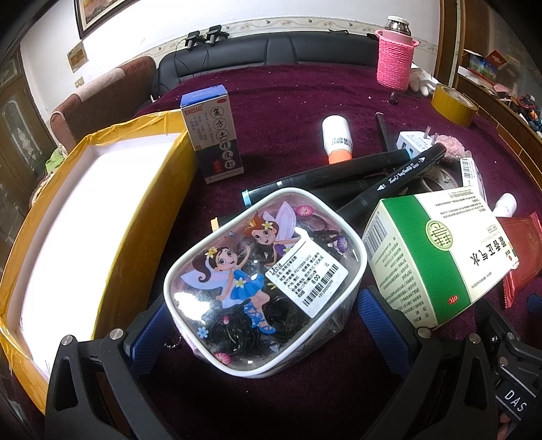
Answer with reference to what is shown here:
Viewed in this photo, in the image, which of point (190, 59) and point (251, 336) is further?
point (190, 59)

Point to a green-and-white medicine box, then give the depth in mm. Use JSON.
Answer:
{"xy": [437, 250], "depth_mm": 76}

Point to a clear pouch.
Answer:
(264, 274)

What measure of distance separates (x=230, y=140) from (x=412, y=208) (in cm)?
13.6

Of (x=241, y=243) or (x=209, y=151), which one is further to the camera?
(x=209, y=151)

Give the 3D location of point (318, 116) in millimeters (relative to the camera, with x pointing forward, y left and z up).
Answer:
(240, -63, 147)

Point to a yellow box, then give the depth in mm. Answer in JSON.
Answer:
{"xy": [148, 202], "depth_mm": 118}

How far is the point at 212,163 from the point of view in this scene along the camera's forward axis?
0.534ft

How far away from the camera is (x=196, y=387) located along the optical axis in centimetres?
8.6

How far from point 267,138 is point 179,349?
211 mm

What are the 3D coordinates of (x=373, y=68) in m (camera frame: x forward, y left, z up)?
(0.949, -0.676, 1.052)

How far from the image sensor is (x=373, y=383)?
7.9 centimetres

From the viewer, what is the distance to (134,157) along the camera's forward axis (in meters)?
0.21

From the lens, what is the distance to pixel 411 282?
0.08m

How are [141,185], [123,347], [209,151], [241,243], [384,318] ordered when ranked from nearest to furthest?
[123,347]
[384,318]
[241,243]
[209,151]
[141,185]

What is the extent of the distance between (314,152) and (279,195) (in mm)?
102

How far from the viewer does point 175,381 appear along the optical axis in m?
0.09

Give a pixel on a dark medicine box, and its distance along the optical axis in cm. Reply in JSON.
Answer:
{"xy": [216, 135], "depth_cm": 14.4}

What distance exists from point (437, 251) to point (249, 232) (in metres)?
0.10

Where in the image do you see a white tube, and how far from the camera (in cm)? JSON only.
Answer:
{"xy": [336, 138], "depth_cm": 16.8}

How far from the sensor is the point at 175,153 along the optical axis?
0.474 ft

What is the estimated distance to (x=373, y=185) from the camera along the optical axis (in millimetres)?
134
